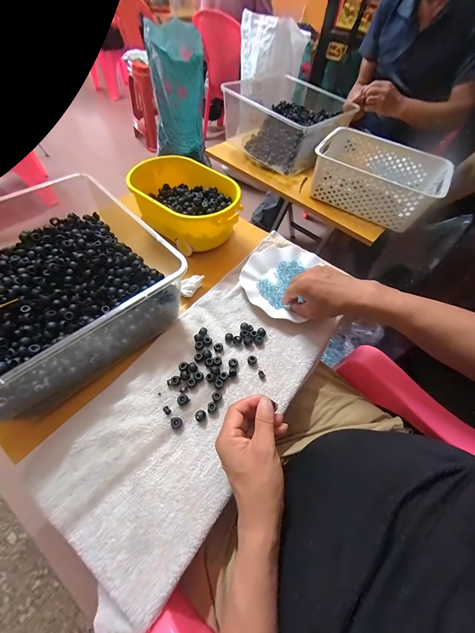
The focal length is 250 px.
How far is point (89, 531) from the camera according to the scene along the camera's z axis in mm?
282

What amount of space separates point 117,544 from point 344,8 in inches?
79.50

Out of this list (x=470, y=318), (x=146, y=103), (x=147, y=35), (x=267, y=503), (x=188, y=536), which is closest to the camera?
(x=267, y=503)

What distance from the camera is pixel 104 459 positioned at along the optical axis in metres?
0.32

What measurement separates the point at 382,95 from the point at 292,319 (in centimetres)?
95.8

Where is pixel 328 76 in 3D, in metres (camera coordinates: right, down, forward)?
(0.508, -1.344, 1.378)

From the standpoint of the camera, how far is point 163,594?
25.9cm

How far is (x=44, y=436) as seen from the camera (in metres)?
0.33

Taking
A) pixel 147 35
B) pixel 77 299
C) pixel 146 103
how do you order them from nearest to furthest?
1. pixel 77 299
2. pixel 147 35
3. pixel 146 103

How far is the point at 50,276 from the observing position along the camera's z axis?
0.38m

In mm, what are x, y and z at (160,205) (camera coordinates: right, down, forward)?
(-140, -202, 448)

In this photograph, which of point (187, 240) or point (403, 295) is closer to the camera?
point (403, 295)

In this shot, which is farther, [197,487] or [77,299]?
[77,299]

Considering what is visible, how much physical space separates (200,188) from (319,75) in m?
1.52

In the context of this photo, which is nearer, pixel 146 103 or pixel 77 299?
pixel 77 299

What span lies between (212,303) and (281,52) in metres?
1.24

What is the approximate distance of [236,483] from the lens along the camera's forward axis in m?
0.26

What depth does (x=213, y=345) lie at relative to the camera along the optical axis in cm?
41.9

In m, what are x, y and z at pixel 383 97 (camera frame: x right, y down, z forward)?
(0.507, -0.761, 0.856)

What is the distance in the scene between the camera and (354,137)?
0.68m

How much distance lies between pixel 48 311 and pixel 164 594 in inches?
15.05

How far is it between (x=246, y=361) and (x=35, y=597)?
787 mm

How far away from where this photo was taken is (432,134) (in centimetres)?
98.5
